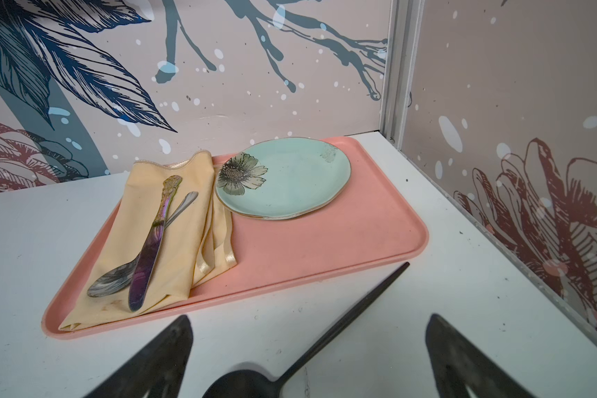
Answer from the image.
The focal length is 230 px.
Is the black spoon less than 0.06 m away from the gripper tips or not?
Answer:
No.
